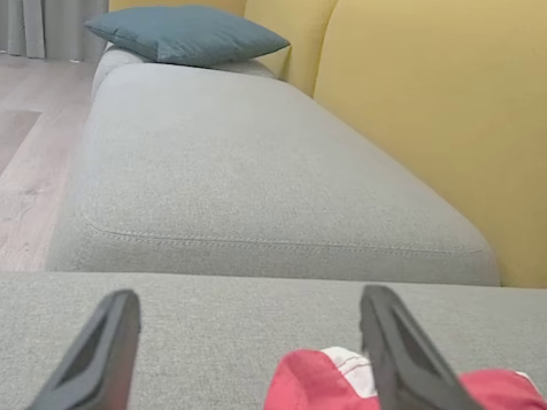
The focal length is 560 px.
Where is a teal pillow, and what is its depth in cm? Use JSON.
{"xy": [186, 35], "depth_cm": 163.0}
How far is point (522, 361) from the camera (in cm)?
39.2
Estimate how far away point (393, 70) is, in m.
1.155
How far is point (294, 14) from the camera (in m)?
1.824
